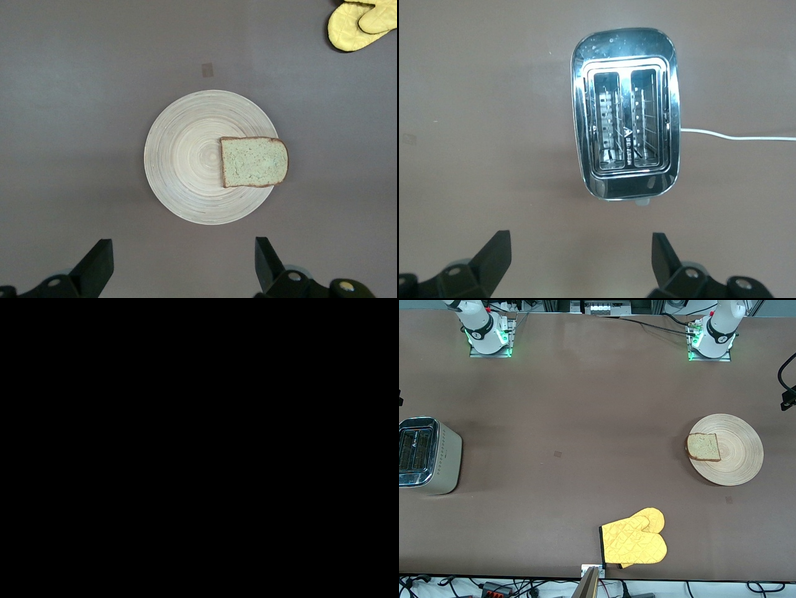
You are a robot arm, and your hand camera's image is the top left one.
Query: Estimate how far the bread seen at (254, 162) sits to the left or right of the gripper tips. I need it in mm. Leave out the unit. Use signs: + is right.
Result: +126
Query: Give the along-axis distance from the fingertip plane to the plate seen at (180, 160). I need it in mm. Leave out the unit.
Result: 395
Query: how much do we shift the wrist sideways to center the fingers on the plate seen at (180, 160)
I need it in mm. Leave out the unit. Count right as positive.
Result: -37
Query: How far in front of the end effector tip, along its axis, is the bread seen at (254, 162) (mm)? Leave out the unit.
Result: 359
